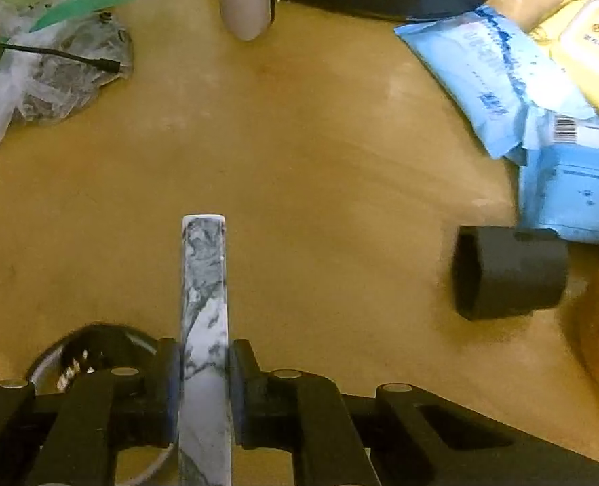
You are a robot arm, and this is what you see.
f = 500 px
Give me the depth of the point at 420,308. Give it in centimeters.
About 24.1 cm from the camera.
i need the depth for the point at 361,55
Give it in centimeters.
32.3 cm or so.
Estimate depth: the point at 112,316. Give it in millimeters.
244 mm or so.
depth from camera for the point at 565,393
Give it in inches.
The depth is 8.5 in.
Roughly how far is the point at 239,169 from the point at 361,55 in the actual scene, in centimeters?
Close to 12.0 cm.
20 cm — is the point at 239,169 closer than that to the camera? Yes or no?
No.
